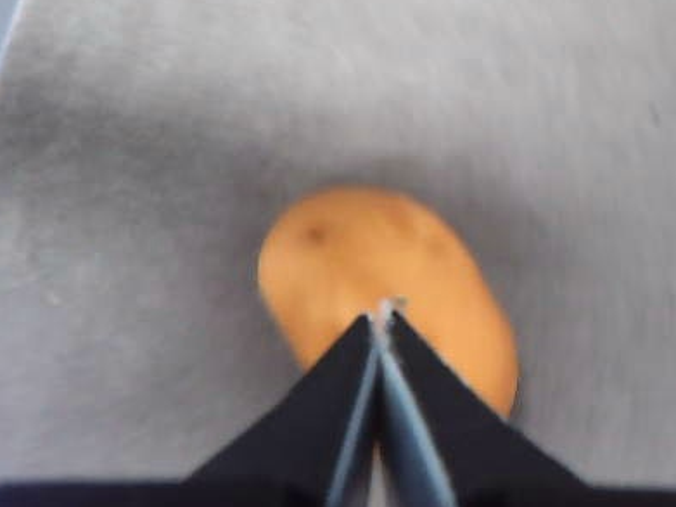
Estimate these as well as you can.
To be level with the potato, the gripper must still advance 7.8 cm.
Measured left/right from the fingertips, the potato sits 0.8 cm to the left.
